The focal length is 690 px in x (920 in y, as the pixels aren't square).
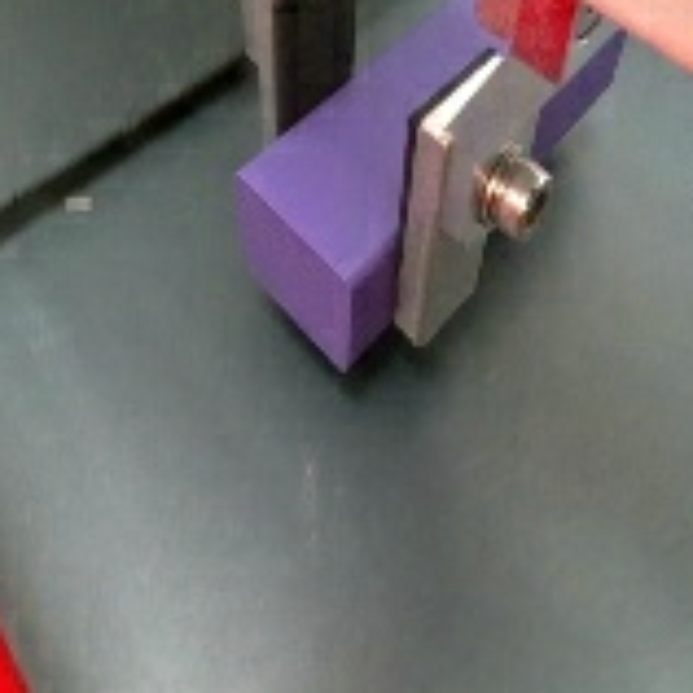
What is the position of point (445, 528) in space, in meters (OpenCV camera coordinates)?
(0.019, 0.027, 0.135)

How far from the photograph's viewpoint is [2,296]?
0.528 feet

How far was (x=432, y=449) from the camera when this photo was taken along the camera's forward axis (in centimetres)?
14.4

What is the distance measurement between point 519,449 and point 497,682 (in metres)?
0.038

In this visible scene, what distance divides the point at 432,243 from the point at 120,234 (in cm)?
8.9

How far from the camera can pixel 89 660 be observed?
12.0 centimetres

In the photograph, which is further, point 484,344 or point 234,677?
point 484,344

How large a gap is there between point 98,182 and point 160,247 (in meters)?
0.027

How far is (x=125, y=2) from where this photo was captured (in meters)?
0.178

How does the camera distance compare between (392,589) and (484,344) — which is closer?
(392,589)

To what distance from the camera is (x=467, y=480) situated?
0.460 ft

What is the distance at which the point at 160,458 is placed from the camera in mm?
141

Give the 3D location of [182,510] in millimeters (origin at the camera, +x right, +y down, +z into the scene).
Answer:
(-33, 25, 135)

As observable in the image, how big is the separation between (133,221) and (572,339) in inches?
4.30

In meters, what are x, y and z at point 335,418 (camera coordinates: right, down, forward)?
(-0.002, 0.012, 0.147)

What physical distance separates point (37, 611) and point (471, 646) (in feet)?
0.263

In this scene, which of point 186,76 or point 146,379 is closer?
point 146,379

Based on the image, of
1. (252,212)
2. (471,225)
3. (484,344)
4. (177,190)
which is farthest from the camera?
(177,190)

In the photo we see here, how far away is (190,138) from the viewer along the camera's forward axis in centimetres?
19.0

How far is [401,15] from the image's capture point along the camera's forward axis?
221 millimetres

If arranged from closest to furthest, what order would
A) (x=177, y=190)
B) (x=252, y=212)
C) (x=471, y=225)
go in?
(x=471, y=225) < (x=252, y=212) < (x=177, y=190)

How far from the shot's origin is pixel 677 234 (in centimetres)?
17.6

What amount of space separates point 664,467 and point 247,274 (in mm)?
98
